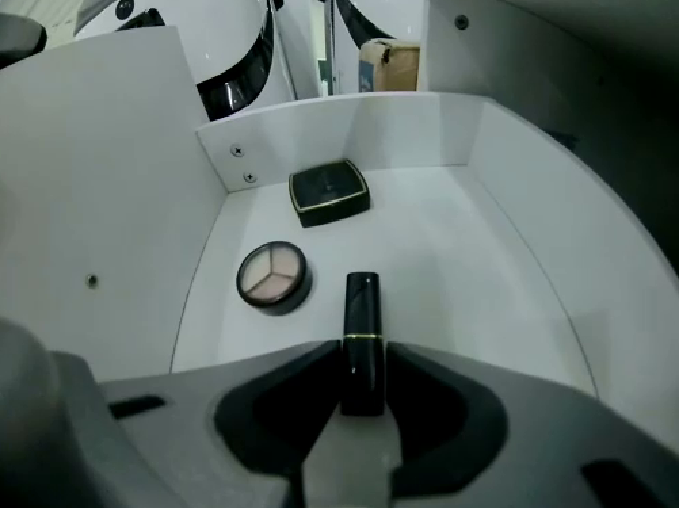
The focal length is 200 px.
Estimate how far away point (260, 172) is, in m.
0.195
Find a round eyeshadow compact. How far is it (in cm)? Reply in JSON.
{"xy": [275, 275], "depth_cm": 12.5}
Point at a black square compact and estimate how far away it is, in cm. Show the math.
Location: (327, 191)
Edge pixels: (293, 202), (365, 182)
Size in the image = sqrt((365 - 293)^2 + (202 - 182)^2) = 75 px
Actual size: about 6.3 cm
Distance from the camera = focal length * actual size / size in the image = 200 * 6.3 / 75 = 16.8 cm
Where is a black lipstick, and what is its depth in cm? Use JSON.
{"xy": [362, 313], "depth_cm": 12.1}
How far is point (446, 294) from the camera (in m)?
0.129
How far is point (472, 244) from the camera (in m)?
0.152
